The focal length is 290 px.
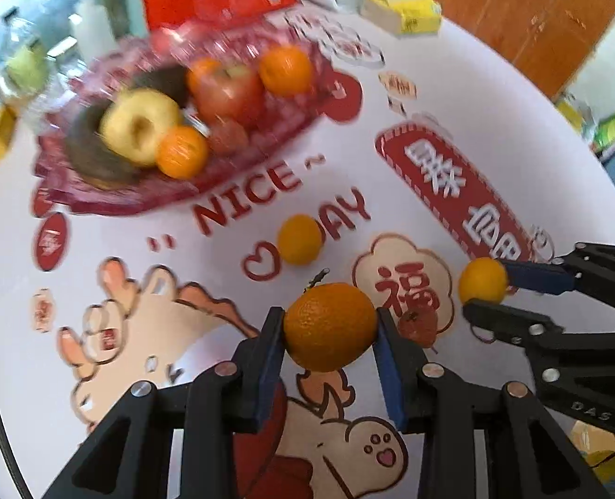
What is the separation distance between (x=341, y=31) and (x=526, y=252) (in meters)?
0.42

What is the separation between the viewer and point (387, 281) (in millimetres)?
211

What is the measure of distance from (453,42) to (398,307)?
0.56 metres

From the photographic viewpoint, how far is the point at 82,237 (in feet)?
0.66

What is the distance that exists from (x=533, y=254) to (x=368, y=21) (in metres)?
0.47

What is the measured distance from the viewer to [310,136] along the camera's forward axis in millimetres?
260

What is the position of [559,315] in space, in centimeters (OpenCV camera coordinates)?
(26.6, 7.3, 21.2)

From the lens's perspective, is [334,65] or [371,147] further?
[334,65]

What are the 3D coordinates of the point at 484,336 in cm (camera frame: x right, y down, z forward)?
(14.6, 7.4, 19.9)

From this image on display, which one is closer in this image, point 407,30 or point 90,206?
point 90,206

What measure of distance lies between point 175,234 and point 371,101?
0.25 m

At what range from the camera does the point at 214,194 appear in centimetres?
22.7

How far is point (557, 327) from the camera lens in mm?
99

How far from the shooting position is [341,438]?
0.540 feet

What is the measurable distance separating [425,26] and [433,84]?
0.638 ft

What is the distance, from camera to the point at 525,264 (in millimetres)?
143

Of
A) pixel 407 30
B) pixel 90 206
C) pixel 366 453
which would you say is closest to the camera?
pixel 90 206

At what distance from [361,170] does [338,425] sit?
0.21 metres

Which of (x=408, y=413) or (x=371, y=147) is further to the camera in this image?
(x=371, y=147)

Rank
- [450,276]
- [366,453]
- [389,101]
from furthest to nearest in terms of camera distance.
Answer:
[389,101] > [450,276] > [366,453]

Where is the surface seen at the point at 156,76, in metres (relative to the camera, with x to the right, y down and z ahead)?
(-0.148, -0.164, 0.212)

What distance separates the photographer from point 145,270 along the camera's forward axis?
0.20 metres

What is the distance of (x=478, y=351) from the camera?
0.19m
